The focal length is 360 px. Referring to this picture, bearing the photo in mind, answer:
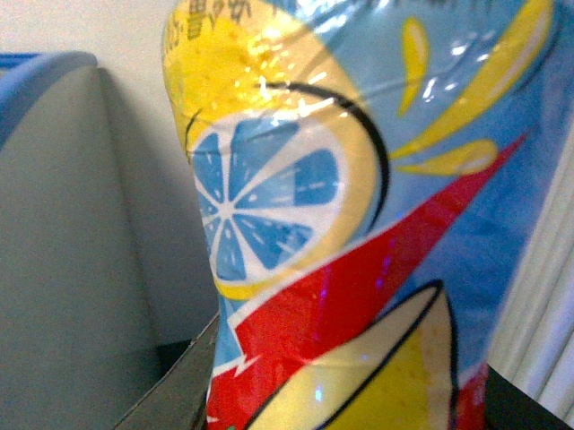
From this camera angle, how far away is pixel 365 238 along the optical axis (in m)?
0.071

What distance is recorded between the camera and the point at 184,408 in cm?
6.1

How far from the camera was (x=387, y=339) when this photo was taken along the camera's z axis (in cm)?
6.5

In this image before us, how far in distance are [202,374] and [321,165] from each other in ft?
0.156

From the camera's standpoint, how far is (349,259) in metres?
0.070

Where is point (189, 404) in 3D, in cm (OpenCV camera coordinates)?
(-1.7, 3.2, 6.2)

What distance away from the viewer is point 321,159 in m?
0.074

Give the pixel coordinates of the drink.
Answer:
[359, 225]

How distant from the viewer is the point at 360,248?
0.233 ft

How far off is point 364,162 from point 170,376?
0.056 metres

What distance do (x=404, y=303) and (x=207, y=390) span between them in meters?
0.040

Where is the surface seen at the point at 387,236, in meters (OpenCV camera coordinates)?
(0.020, 0.003, 0.072)

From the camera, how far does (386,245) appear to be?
0.072 meters

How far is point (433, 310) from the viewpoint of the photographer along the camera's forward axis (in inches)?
2.61

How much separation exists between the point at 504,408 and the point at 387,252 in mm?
33
